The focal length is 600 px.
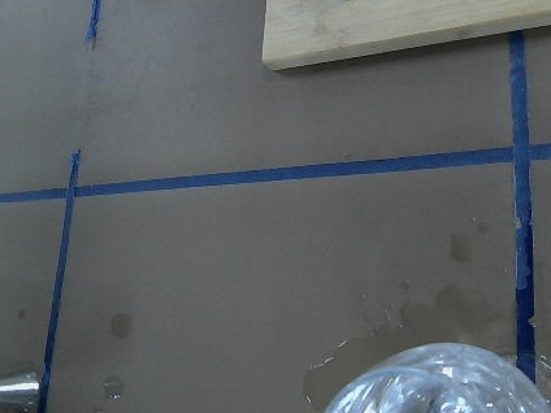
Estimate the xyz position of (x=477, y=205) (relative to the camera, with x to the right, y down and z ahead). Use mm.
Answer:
(128, 0, 376)

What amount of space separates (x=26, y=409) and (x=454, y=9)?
0.480 metres

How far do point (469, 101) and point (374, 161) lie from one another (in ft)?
0.246

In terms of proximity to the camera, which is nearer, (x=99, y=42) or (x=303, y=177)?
(x=303, y=177)

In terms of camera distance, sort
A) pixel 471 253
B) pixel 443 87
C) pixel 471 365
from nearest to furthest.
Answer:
1. pixel 471 365
2. pixel 471 253
3. pixel 443 87

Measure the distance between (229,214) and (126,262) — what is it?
0.356 feet

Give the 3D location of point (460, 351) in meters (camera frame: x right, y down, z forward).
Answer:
(0.068, 0.053, 0.217)

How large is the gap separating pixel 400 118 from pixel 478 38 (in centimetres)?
7.4

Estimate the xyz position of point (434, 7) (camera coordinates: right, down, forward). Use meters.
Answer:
(0.108, -0.135, 0.402)

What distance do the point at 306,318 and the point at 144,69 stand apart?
28.2 cm

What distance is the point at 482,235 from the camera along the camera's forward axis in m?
0.370

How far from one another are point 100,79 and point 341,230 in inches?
11.85

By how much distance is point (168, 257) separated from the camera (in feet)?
1.627

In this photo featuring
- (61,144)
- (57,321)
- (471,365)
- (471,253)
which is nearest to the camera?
(471,365)

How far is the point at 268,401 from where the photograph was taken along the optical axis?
423 millimetres

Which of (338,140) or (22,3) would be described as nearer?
(338,140)

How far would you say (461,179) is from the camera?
384mm

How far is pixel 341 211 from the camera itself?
0.424 meters

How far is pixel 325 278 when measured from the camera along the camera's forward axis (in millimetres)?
420

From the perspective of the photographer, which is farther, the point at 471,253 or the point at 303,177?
the point at 303,177

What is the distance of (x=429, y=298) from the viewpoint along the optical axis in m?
0.379

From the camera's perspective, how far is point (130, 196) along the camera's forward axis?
0.532m

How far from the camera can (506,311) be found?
1.162ft
